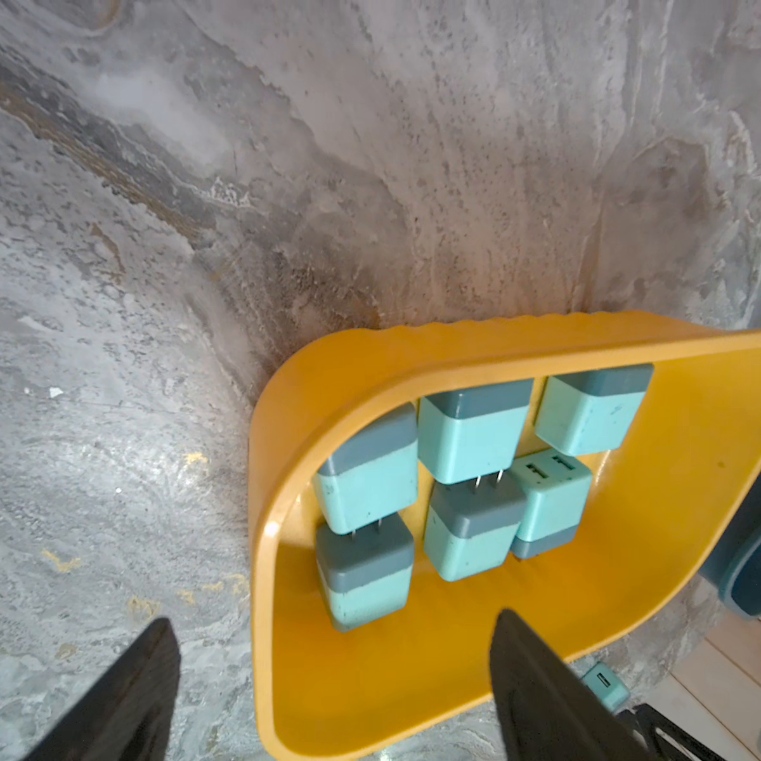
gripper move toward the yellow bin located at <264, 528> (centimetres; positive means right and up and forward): -1.7, 1.3, 1.6
